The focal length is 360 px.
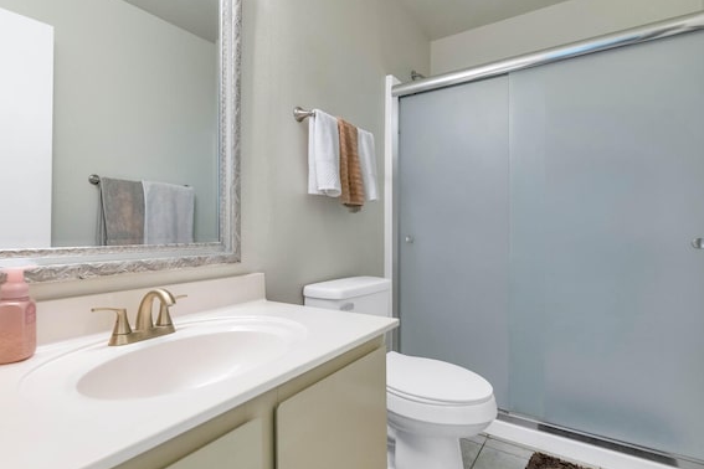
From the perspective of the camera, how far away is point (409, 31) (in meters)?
2.31

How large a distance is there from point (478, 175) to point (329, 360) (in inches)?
58.7

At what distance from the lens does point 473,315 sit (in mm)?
1926

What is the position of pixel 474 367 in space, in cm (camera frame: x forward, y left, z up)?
(192, -64, -70)

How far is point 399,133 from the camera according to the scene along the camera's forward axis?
7.05ft

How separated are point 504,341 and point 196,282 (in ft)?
4.95

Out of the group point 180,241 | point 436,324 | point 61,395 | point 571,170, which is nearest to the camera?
point 61,395

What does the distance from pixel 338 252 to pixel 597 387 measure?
1289 mm

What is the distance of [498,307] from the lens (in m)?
1.86

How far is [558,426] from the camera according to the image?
67.3 inches

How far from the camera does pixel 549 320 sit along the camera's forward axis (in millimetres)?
1747

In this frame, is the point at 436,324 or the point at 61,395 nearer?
the point at 61,395

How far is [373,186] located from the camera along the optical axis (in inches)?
67.0

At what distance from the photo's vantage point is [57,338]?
74 centimetres

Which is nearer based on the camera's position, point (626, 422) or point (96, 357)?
point (96, 357)

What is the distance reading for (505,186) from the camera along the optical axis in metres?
1.86

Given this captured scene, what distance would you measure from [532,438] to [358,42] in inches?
81.1

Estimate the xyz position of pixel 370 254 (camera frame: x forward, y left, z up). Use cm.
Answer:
(195, -10, -11)

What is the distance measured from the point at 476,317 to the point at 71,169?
179 cm

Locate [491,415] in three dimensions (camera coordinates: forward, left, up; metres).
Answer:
(1.20, -0.45, -0.59)

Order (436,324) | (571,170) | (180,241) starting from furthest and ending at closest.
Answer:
1. (436,324)
2. (571,170)
3. (180,241)

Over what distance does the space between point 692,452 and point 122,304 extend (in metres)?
2.10

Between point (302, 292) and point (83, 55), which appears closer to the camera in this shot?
point (83, 55)
